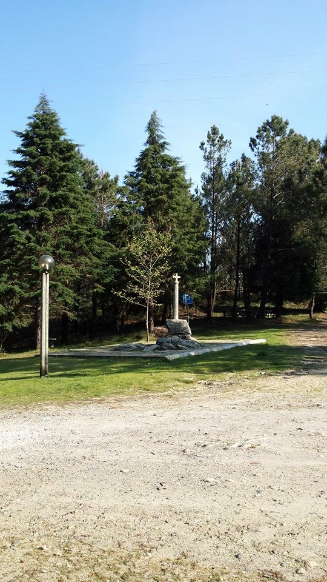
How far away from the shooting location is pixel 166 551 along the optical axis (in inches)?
112

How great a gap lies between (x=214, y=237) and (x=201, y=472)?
33.7m

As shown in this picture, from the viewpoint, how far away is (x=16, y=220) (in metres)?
26.1

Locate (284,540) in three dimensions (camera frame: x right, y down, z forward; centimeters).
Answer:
(77, 158, 294)

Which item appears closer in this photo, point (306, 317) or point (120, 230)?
point (120, 230)

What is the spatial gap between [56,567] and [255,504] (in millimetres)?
1512

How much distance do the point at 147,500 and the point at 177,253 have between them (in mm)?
28670

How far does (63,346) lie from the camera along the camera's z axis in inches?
1051

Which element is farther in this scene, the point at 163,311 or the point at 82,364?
the point at 163,311

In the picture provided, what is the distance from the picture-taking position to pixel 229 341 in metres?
20.2

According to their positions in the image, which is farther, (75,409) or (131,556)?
(75,409)

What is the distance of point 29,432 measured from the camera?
18.9 ft

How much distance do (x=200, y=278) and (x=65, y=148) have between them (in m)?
12.9

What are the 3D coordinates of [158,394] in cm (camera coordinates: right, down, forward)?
(-9, 189, 838)

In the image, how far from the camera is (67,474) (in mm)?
4168

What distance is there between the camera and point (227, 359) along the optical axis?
13.2 m

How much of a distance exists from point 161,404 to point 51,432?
224cm

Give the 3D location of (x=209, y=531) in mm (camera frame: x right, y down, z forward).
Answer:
(308, 1598, 3074)

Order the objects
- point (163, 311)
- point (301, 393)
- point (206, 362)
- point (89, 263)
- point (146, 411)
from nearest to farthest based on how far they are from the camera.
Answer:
point (146, 411) → point (301, 393) → point (206, 362) → point (89, 263) → point (163, 311)

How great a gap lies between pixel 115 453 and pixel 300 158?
33.9 m

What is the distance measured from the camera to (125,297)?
29.1 meters

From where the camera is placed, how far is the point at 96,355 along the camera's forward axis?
15.6 metres

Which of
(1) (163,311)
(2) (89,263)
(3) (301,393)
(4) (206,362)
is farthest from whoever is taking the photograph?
(1) (163,311)
